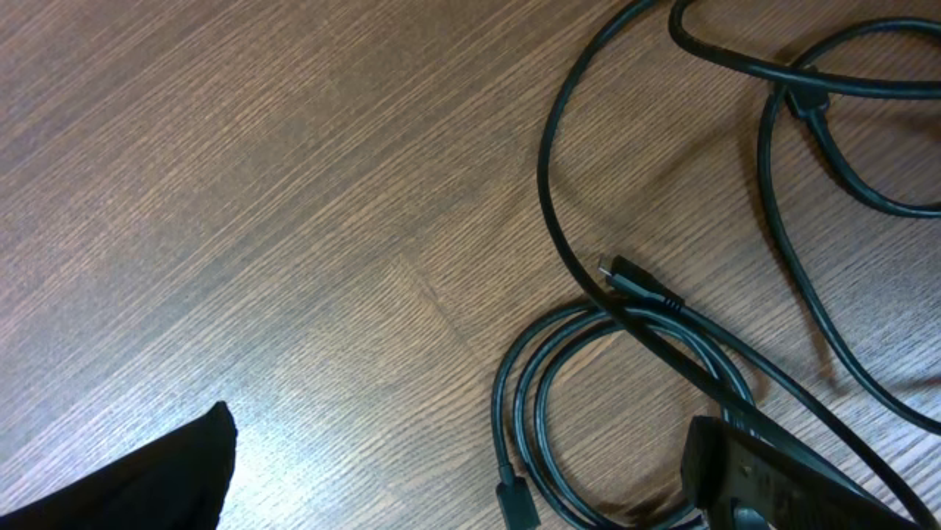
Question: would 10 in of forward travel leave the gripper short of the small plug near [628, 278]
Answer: nope

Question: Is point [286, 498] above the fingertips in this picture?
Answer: Nope.

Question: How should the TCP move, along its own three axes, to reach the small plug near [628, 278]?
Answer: It's 77 mm to the right, 30 mm down and 132 mm forward in the gripper's frame.

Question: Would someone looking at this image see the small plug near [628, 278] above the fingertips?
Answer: Yep.

